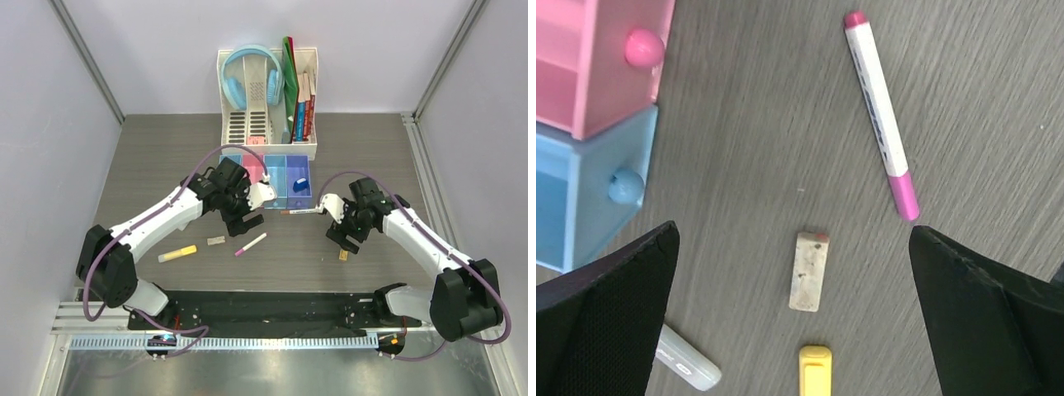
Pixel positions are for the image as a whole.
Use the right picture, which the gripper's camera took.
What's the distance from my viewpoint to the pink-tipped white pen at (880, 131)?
22.9cm
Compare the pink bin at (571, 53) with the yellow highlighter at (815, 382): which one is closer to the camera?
The pink bin
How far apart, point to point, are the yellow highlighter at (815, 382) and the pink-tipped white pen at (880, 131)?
19.0cm
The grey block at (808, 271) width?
2.0cm
